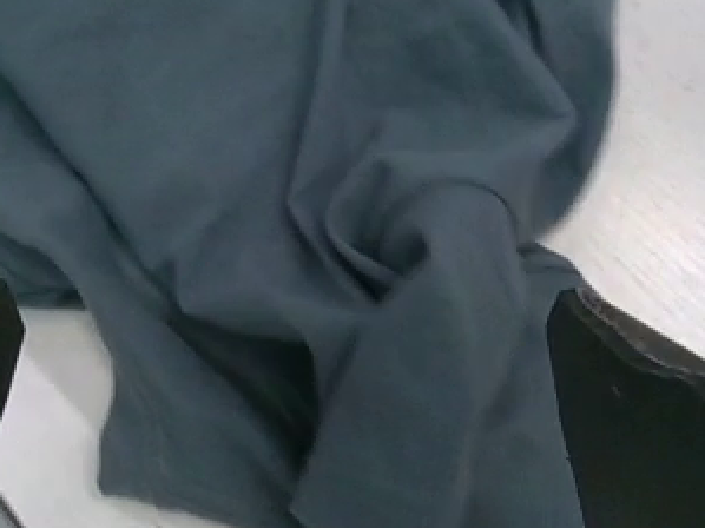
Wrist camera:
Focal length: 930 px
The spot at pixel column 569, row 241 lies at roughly 35 cm from the camera.
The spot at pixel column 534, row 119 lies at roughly 32 cm from the camera.
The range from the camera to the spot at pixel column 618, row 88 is 36 cm.
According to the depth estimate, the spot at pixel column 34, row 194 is 32 cm from the camera.
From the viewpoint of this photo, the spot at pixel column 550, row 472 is 32 cm away.
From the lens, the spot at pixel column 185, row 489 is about 31 cm away.
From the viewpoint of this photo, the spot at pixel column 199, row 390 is 30 cm away.
